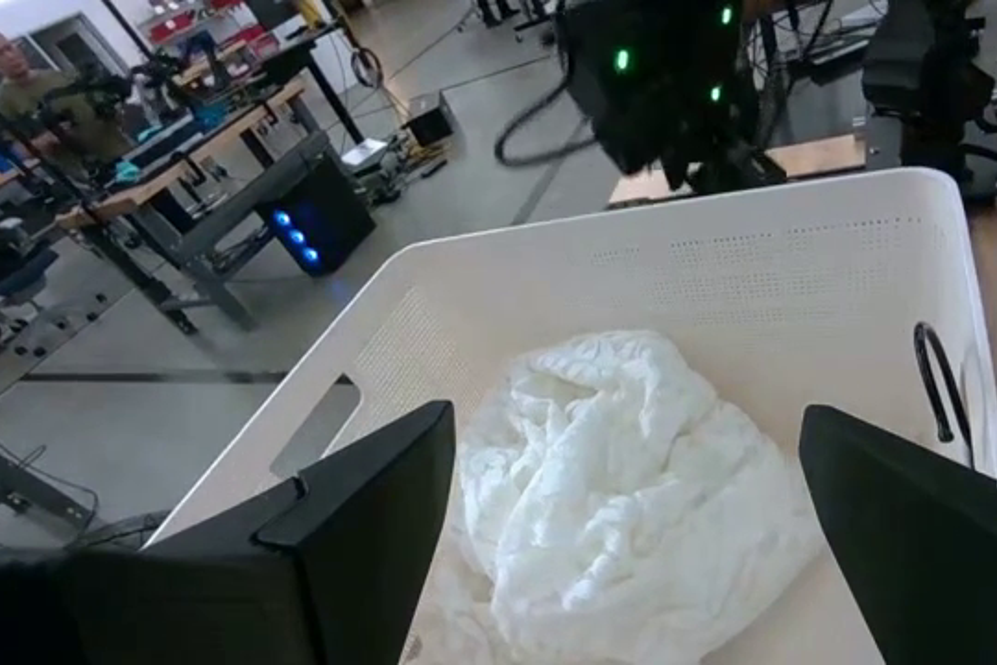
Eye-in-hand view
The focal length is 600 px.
How far does the TCP still need to travel forward to reach the level of the white lacy cloth at (624, 483)? A rough figure will do.
Answer: 17 cm forward.
on the wrist cam picture how far up or down is the white lacy cloth at (624, 483) from where the fingers aim
A rough figure will do.
Answer: You need 12 cm down.
